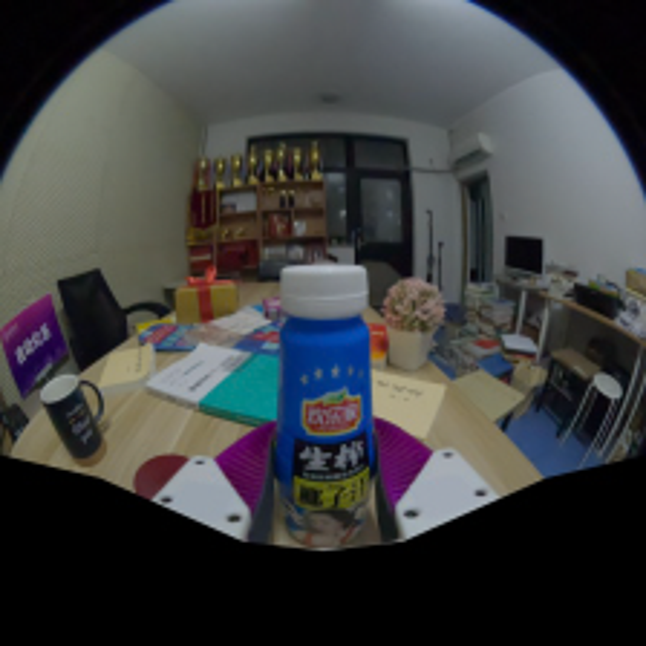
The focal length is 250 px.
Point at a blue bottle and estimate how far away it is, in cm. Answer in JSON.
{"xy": [324, 454], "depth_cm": 9.5}
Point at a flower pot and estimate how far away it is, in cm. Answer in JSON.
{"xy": [408, 350], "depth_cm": 45.0}
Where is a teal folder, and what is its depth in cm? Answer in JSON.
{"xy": [249, 396], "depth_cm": 35.2}
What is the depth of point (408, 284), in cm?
44.0
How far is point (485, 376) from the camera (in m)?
0.97
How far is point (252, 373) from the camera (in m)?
0.42
